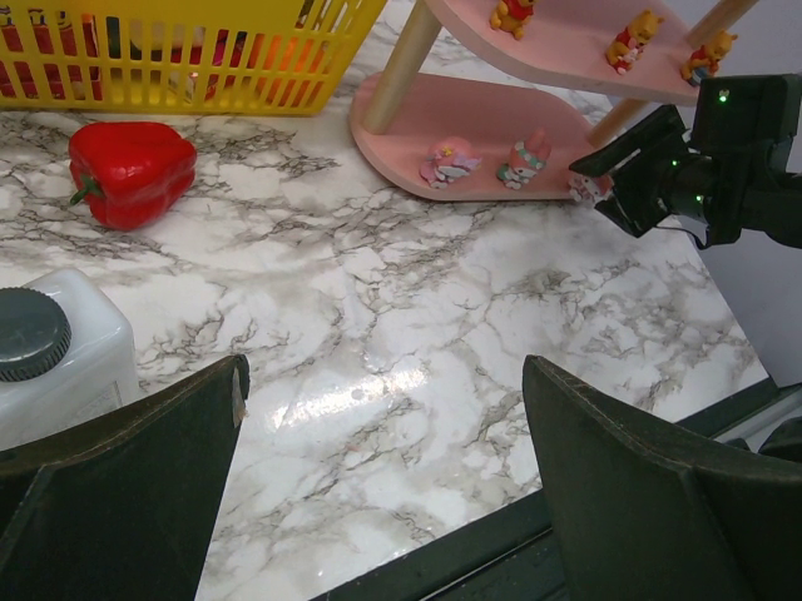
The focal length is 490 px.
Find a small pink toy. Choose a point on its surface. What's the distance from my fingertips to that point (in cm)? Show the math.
Where the fingertips would meet: pixel (383, 368), depth ≈ 14.9 cm
Small pink toy: pixel (453, 159), depth ≈ 48.6 cm
Forward = object depth − fingertip depth = 48.6 − 14.9 = 33.7 cm
Right of the fingertips ≈ 5.5 cm
Down from the fingertips ≈ -16.4 cm
Straight-line distance = √(forward² + right² + down²) = √(33.7² + 5.5² + (-16.4)²) = 37.9 cm
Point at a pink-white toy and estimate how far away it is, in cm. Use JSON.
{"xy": [592, 190], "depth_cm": 60.7}
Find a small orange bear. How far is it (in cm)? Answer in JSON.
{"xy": [703, 63], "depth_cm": 50.3}
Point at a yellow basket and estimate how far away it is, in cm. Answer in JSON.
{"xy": [246, 56], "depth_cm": 42.1}
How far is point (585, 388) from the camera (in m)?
0.113
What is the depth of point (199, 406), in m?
0.116
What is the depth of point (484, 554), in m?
0.415
